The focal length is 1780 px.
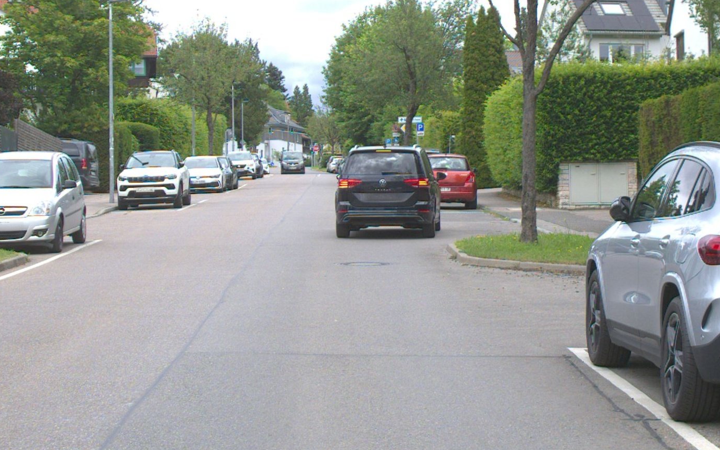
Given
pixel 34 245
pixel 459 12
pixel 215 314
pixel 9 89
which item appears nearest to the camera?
pixel 215 314

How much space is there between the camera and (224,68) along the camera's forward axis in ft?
255

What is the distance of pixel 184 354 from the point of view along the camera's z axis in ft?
44.5

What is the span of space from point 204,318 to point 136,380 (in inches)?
171

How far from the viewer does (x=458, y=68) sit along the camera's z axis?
79077 millimetres

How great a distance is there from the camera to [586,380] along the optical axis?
12.3 m

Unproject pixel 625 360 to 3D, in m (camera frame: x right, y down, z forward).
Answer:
(1.88, 0.96, 12.73)

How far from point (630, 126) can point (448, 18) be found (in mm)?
33781

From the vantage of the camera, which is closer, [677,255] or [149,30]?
[677,255]

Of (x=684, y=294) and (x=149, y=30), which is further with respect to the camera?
(x=149, y=30)

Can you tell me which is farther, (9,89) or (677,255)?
(9,89)

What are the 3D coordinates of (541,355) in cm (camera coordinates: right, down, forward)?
(141, 100, 1392)

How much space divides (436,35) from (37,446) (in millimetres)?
69857

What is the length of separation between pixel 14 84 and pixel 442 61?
66.0 ft

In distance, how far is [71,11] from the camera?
6754 cm

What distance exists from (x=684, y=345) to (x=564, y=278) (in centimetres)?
1110

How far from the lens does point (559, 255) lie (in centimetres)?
2380

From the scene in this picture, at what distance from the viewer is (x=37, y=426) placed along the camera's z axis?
1005cm

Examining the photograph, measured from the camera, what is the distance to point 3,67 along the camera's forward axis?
216ft

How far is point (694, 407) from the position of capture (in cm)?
1000

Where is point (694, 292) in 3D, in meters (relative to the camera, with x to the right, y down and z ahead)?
(1.86, 0.37, 9.98)

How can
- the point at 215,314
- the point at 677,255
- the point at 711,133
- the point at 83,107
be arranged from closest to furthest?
the point at 677,255, the point at 215,314, the point at 711,133, the point at 83,107

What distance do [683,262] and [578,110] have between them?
1438 inches
